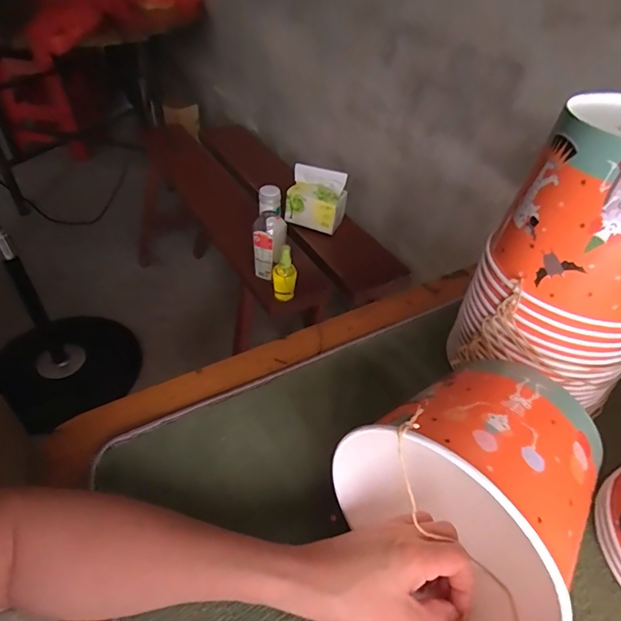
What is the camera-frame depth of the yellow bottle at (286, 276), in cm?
86.1
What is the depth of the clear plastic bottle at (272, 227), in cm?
86.0
